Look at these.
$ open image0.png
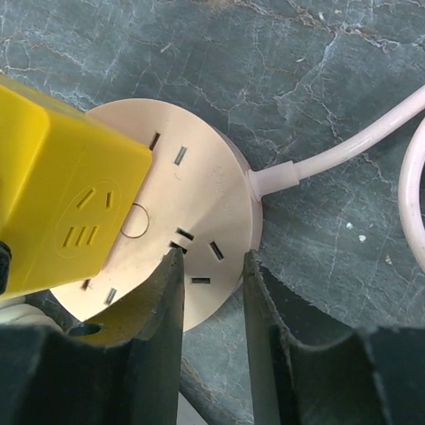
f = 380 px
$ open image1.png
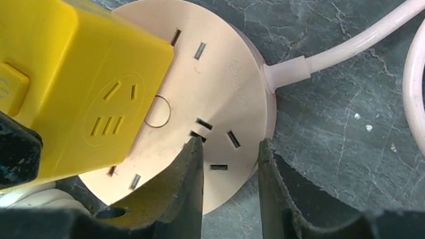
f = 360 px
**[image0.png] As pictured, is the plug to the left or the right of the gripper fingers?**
left

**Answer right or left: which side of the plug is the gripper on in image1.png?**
right

